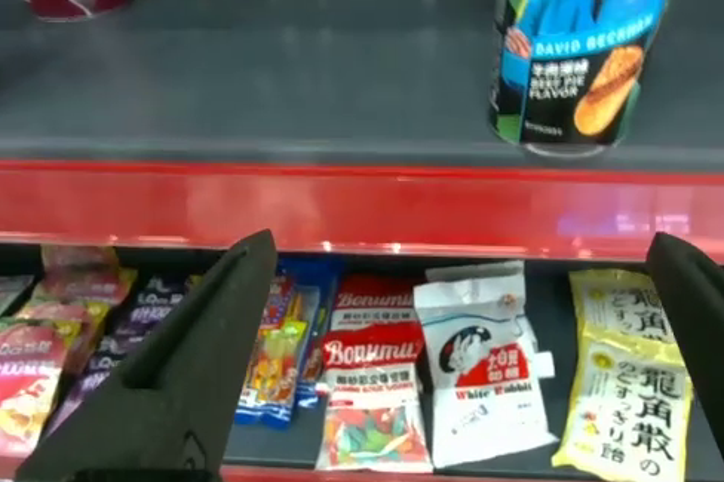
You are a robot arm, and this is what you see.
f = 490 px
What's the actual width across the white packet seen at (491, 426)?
The white packet seen at (491, 426): about 11.8 cm.
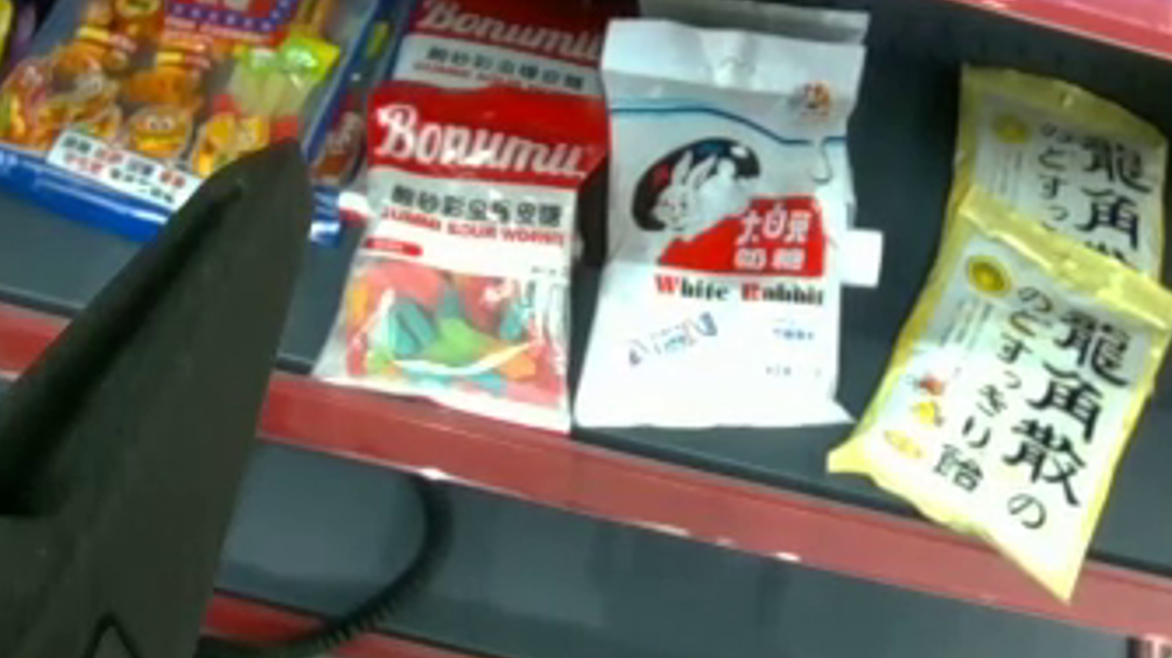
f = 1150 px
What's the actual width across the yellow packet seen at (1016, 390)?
The yellow packet seen at (1016, 390): about 12.9 cm.
